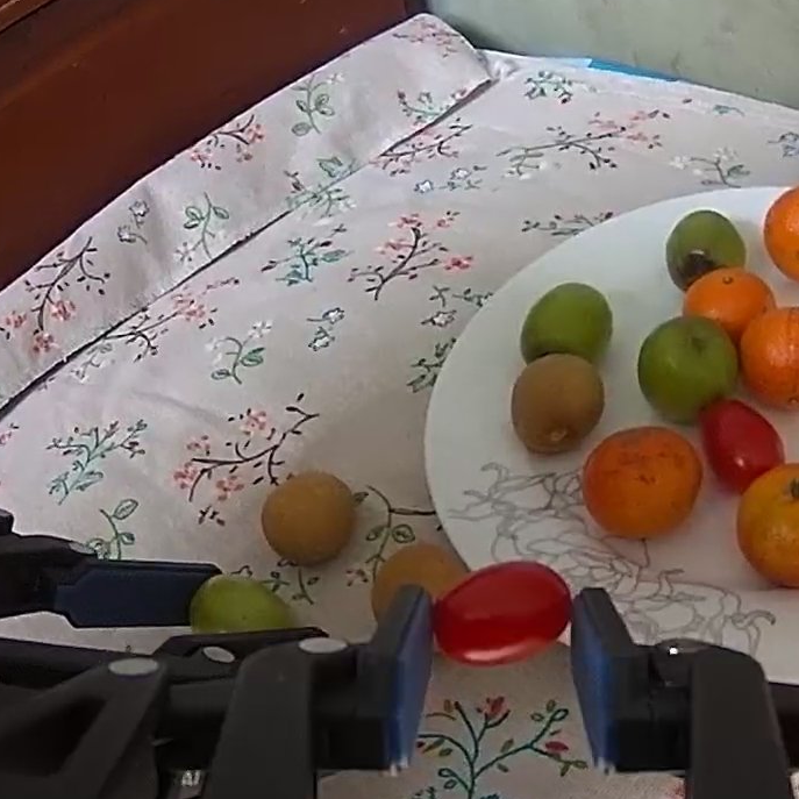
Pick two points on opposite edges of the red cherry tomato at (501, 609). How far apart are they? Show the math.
True size ~ 1.7 cm
Endpoints: (490, 567), (515, 661)
Apparent size = sqrt((515 - 490)**2 + (661 - 567)**2) = 97 px
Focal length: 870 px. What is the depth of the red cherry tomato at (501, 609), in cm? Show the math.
Distance from the camera = focal length * true size / apparent size = 870 * 1.7 / 97 = 15.2 cm
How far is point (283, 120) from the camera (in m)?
0.429
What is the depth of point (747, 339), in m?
0.243
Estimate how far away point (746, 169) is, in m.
0.364
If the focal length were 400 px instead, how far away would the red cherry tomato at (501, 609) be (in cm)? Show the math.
Distance from the camera = focal length * true size / apparent size = 400 * 1.7 / 97 = 7.0 cm
